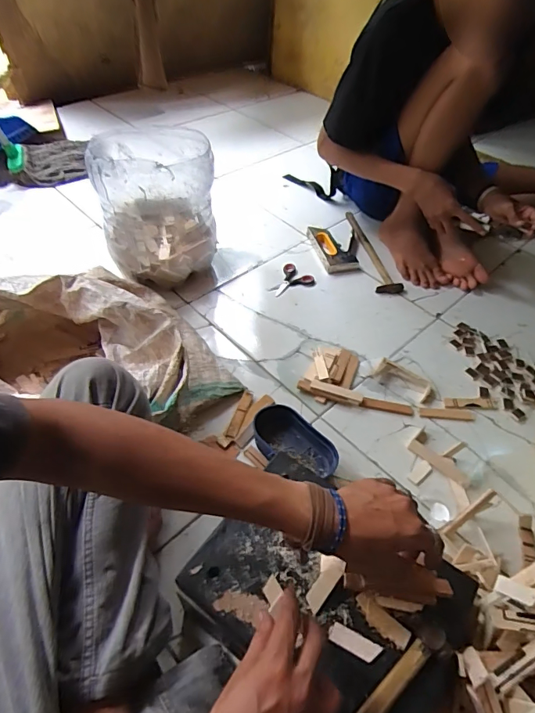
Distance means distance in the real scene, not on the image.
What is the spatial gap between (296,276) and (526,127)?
1.075 meters

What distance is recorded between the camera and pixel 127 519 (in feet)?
1.693

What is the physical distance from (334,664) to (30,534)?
0.342 m

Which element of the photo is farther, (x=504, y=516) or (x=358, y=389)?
(x=358, y=389)

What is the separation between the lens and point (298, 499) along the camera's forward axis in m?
0.399

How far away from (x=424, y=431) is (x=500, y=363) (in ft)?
0.807

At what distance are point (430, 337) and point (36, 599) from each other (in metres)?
0.812

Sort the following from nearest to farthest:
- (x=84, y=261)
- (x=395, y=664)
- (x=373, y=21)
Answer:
(x=395, y=664) → (x=373, y=21) → (x=84, y=261)

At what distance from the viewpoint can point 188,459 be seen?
381 millimetres

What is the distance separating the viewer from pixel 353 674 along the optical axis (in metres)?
0.435

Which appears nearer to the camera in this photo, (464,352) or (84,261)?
(464,352)

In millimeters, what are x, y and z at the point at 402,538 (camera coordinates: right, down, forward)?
(124, 168, 403)

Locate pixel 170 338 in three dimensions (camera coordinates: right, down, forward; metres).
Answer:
(-0.163, -0.030, 0.732)

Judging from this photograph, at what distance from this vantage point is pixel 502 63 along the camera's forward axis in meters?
0.844

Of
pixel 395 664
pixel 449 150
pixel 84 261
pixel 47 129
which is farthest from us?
pixel 47 129

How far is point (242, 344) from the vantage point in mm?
905

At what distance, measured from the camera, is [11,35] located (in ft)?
4.377

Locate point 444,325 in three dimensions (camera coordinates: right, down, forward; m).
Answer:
(0.388, -0.069, 0.955)

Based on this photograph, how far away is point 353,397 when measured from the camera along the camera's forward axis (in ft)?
2.648

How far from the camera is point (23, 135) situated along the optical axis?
1285 millimetres

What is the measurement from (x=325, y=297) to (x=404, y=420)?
0.355 m

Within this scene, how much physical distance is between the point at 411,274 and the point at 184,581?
2.748 ft

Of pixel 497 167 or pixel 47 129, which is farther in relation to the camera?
pixel 47 129
